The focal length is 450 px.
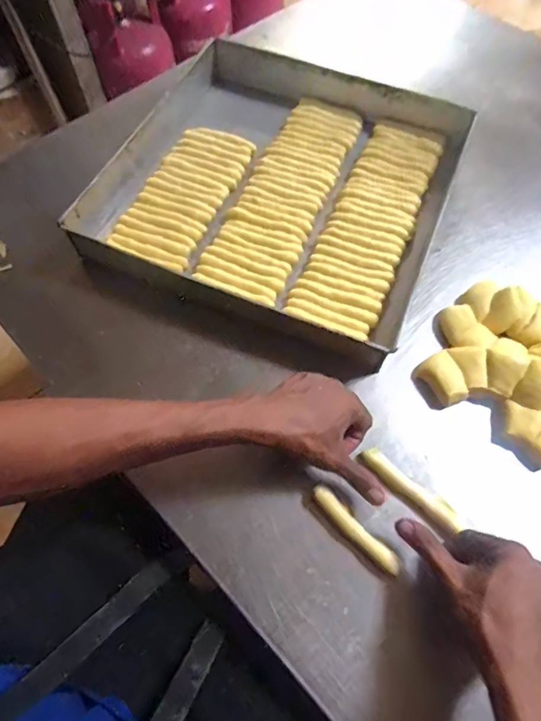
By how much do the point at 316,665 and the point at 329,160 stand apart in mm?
618

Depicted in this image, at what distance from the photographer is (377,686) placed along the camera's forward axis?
383 mm

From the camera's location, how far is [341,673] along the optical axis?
386mm

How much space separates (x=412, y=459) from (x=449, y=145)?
470 mm

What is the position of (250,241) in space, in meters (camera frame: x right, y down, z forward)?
(-0.025, -0.152, 0.574)

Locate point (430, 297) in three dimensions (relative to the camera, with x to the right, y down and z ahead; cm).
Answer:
(19.8, -7.8, 55.6)

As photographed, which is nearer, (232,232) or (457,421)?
(457,421)

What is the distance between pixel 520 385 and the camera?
0.472 meters

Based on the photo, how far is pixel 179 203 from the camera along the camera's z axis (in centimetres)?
60.1

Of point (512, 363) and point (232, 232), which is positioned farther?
point (232, 232)

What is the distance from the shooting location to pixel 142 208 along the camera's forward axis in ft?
1.936

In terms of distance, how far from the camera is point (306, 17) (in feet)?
2.795

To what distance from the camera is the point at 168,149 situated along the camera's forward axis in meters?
0.652

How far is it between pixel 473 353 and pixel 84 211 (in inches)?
19.34

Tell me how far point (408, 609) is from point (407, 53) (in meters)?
0.948

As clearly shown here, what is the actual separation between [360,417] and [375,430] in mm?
61

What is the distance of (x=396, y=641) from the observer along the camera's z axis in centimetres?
39.6

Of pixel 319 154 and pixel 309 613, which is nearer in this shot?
pixel 309 613

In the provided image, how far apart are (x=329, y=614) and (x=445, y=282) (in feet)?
1.318

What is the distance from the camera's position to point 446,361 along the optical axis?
49.0cm

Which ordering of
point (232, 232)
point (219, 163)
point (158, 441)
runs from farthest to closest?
point (219, 163)
point (232, 232)
point (158, 441)

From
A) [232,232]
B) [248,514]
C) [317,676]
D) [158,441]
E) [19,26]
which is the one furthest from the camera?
[19,26]

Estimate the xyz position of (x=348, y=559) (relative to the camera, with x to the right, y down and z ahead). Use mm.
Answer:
(72, 184, 416)
